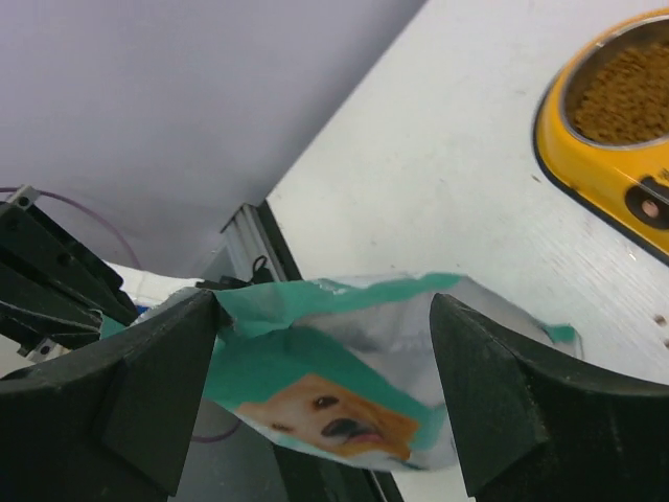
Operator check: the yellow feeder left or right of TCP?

Right

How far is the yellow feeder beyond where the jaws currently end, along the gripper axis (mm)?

208mm

